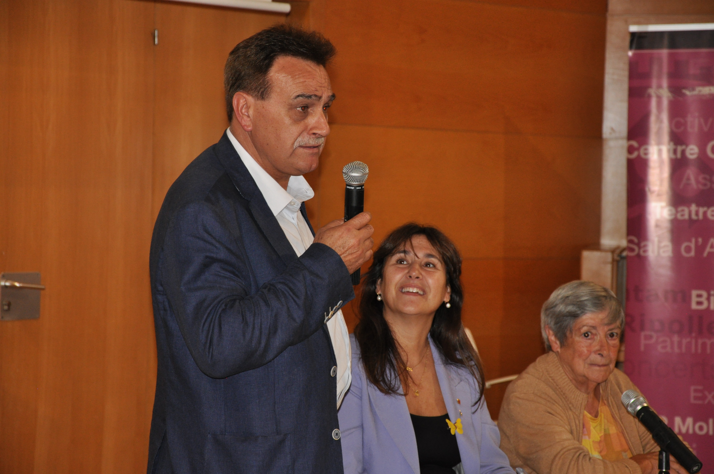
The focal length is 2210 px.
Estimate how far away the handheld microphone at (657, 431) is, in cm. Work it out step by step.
Opposite edges: (624, 391), (696, 472)
Actual span across the line of sight ≈ 24.3 cm
Apparent span = √((696 − 624)² + (472 − 391)²) = 108 px
Distance from the camera = focal length × actual span / apparent span = 2210 × 24.3 / 108 = 497.2 cm
